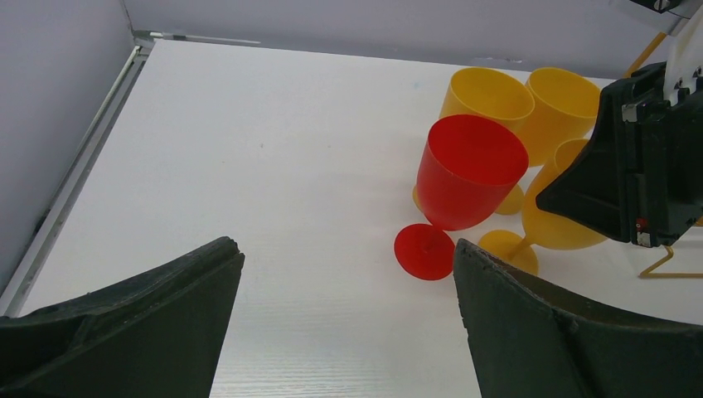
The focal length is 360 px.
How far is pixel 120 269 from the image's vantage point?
35.9cm

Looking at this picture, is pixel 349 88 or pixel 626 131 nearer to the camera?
pixel 626 131

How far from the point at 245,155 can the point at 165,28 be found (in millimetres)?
347

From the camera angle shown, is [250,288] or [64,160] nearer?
[250,288]

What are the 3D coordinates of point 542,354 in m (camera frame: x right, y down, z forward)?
(0.039, 0.032, 0.075)

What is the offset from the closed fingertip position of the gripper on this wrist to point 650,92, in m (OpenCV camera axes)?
(0.165, -0.077, 0.044)

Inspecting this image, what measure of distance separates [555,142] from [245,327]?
14.15 inches

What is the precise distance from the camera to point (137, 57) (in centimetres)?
60.2

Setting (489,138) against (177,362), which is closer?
(177,362)

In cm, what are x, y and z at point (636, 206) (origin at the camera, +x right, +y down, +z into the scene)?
(16.7, 0.2, 21.2)

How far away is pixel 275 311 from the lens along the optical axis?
354 mm

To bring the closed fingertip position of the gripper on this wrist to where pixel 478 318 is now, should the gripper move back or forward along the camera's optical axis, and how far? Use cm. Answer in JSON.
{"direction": "back", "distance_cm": 3.4}

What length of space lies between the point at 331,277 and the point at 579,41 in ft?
2.237

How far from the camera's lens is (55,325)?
0.060 metres

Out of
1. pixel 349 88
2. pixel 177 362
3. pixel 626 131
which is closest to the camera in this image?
pixel 177 362

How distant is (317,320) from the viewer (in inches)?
13.96

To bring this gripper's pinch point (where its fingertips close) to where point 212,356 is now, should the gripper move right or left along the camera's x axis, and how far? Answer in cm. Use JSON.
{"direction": "left", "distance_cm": 4.4}

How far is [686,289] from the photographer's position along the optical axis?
1.428ft

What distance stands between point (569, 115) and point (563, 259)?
0.625 ft

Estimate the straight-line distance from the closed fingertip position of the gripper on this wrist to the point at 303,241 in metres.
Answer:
0.265

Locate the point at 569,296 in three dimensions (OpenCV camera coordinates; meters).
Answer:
(0.051, 0.022, 0.086)

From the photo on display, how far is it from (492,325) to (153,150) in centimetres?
47.5

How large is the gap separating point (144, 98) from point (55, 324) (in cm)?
54.7

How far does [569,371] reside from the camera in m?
0.065

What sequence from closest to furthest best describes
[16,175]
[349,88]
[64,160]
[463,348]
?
[463,348] < [16,175] < [64,160] < [349,88]

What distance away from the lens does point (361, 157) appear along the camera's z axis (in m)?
0.499

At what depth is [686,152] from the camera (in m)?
0.186
